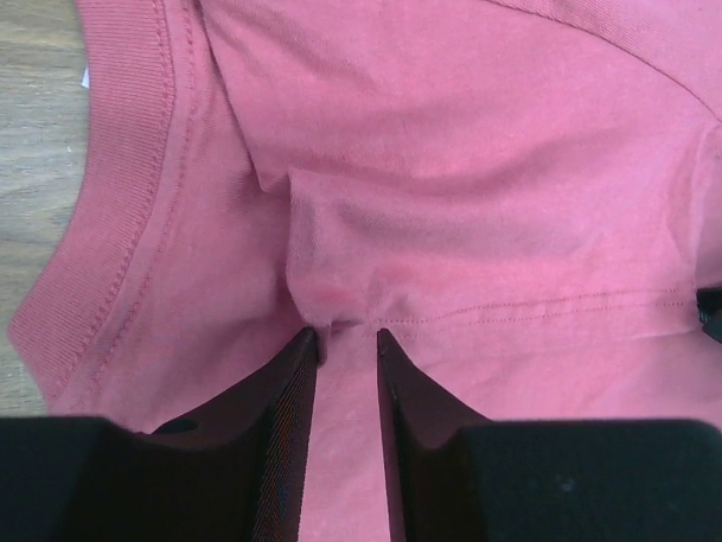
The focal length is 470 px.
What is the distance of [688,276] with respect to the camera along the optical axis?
0.219 metres

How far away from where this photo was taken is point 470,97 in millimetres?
170

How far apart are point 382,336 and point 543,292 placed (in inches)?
3.55

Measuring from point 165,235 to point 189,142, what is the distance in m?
0.030

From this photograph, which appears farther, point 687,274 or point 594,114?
point 687,274

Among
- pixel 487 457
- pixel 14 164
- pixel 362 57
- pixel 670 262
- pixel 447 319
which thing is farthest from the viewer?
pixel 670 262

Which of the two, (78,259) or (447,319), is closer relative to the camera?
(78,259)

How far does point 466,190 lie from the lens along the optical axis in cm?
17.0

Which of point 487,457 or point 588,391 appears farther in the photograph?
point 588,391

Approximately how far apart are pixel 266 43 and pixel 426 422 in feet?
0.411

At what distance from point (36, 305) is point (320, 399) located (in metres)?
0.097

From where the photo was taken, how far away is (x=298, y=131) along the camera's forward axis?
5.91 inches

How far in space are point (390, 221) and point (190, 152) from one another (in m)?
0.067

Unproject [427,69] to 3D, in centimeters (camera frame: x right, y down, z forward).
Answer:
(2.3, -7.1, 16.3)

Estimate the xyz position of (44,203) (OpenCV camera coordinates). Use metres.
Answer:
(-0.092, -0.020, 0.135)

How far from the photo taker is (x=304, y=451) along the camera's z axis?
11.9 cm

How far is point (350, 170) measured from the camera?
0.513 feet

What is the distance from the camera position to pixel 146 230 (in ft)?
0.476

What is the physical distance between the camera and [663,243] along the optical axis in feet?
0.692

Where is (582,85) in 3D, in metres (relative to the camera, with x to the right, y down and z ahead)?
(0.089, -0.074, 0.186)

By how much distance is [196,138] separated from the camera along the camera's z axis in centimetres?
14.5

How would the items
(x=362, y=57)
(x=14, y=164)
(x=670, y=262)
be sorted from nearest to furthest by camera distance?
(x=14, y=164), (x=362, y=57), (x=670, y=262)
